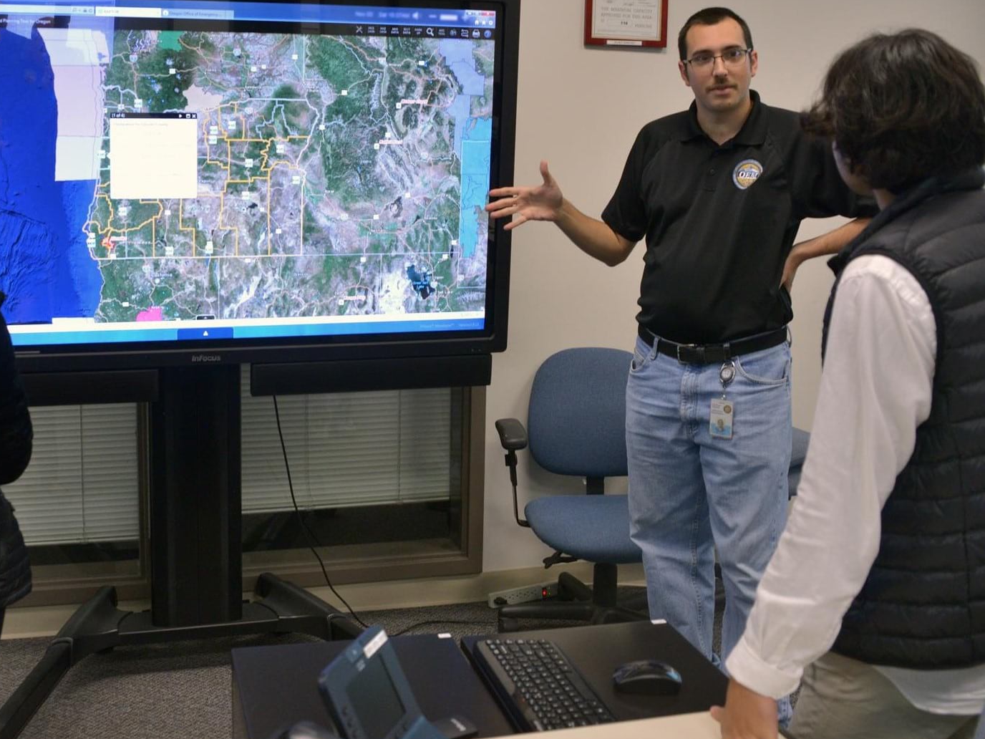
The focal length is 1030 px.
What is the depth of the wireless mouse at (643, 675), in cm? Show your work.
Opposite edges: (611, 677), (682, 679)
Real span ≈ 9.5 cm
Span in pixels = √((682 - 611)² + (679 - 677)²) = 71 px
Depth = focal length · real span / span in pixels = 1030 · 9.5 / 71 = 137.8 cm
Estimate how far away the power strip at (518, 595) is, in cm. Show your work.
Opposite edges: (488, 601), (556, 589)
Real span ≈ 23.8 cm
Span in pixels = √((556 - 488)² + (601 - 589)²) = 69 px
Depth = focal length · real span / span in pixels = 1030 · 23.8 / 69 = 355.3 cm
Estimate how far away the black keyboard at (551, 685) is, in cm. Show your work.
Opposite edges: (475, 643), (612, 721)
Real span ≈ 21.2 cm
Span in pixels = √((612 - 475)² + (721 - 643)²) = 158 px
Depth = focal length · real span / span in pixels = 1030 · 21.2 / 158 = 138.2 cm
